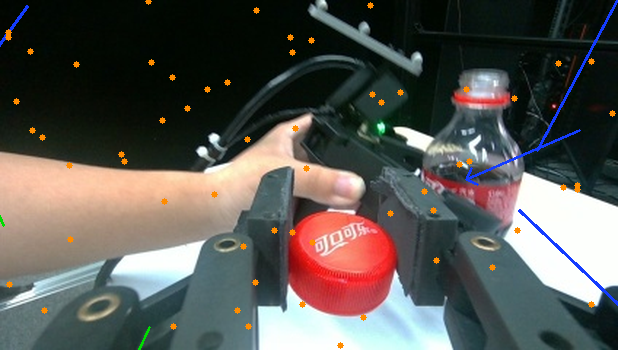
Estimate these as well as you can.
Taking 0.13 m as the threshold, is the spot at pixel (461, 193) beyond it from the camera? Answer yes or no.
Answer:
Yes
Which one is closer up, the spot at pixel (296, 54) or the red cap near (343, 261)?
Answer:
red cap near (343, 261)
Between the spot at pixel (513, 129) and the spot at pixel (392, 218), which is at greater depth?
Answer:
spot at pixel (513, 129)
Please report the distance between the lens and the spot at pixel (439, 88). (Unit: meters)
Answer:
1.555
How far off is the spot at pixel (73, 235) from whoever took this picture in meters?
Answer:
0.219
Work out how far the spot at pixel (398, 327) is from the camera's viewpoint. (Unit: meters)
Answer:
0.258
